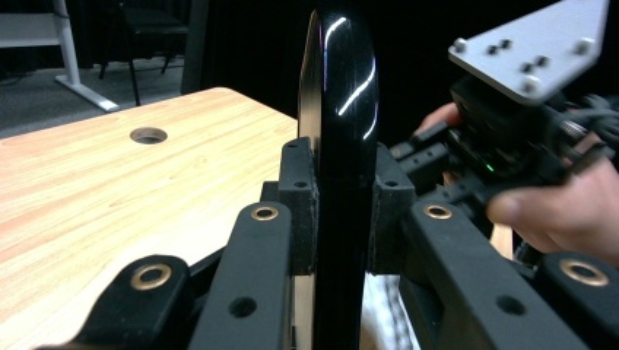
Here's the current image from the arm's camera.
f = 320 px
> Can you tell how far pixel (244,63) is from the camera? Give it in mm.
Approximately 1435 mm
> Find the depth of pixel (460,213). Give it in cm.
Approximately 7.5 cm
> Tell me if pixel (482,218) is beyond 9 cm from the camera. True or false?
True
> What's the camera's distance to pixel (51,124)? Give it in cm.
Approximately 145.1 cm
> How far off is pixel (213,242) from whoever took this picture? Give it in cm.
Approximately 32.7 cm
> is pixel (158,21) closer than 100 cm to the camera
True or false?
False
